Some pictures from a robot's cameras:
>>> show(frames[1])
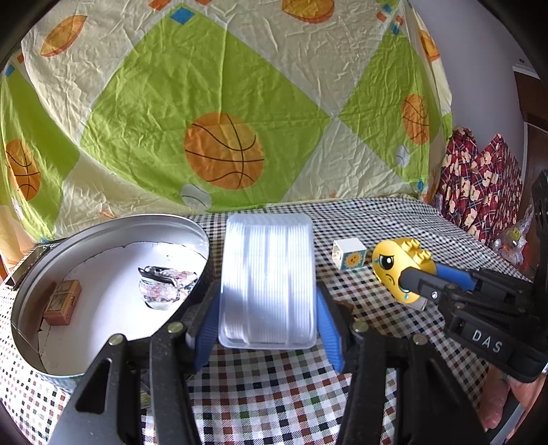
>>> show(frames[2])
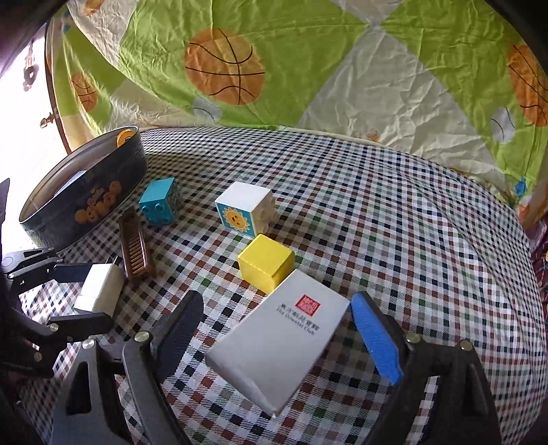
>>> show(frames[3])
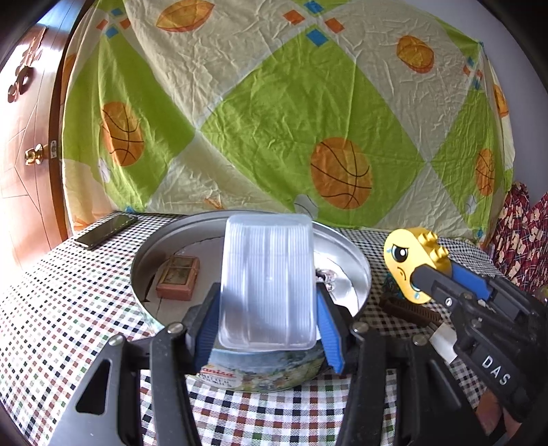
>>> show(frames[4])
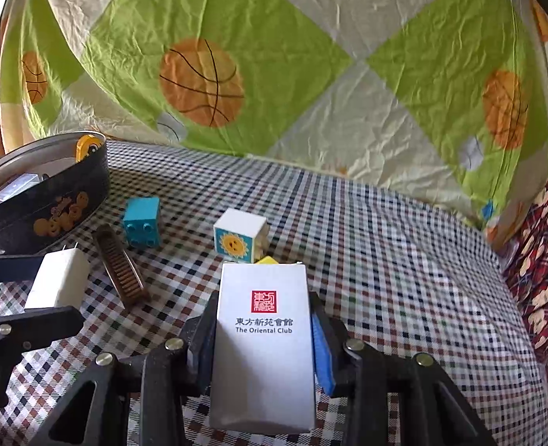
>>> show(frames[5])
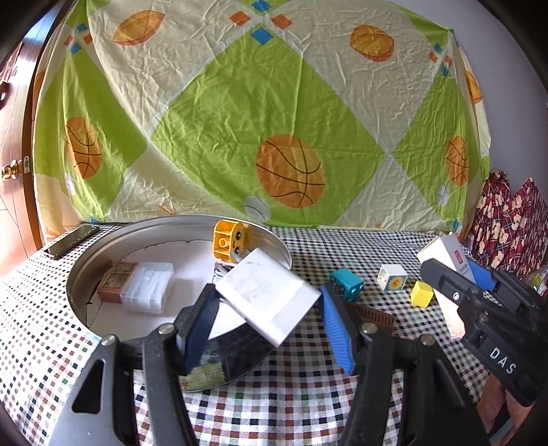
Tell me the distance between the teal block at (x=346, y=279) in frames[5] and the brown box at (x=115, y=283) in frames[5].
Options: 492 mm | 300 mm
300 mm
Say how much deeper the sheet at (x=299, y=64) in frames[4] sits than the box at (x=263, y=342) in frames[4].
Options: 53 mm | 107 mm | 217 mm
217 mm
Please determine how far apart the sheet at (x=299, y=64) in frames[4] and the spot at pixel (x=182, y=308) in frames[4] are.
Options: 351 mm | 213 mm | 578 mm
351 mm
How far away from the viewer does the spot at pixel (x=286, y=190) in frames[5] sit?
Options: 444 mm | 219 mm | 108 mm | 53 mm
444 mm
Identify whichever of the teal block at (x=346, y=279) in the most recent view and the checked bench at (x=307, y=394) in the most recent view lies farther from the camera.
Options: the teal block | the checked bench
the teal block
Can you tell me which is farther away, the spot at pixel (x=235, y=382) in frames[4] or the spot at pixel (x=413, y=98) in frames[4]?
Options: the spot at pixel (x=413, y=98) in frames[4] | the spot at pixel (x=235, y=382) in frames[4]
the spot at pixel (x=413, y=98) in frames[4]
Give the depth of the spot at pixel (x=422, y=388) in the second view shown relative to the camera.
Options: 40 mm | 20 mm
40 mm
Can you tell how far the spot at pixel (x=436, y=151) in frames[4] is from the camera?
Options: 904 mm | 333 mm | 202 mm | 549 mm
333 mm
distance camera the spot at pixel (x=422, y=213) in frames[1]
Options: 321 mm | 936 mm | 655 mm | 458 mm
458 mm
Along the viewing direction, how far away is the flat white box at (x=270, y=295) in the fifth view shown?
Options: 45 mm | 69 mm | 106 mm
106 mm
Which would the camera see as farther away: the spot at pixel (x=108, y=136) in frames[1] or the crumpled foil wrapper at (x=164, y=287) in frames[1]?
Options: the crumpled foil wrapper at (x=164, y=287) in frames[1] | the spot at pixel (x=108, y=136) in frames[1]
the spot at pixel (x=108, y=136) in frames[1]
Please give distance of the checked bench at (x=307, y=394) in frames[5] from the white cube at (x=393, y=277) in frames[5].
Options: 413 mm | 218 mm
218 mm
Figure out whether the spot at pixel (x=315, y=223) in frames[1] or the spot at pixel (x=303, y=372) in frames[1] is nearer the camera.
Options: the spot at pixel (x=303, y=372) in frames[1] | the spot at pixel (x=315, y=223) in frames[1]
the spot at pixel (x=303, y=372) in frames[1]
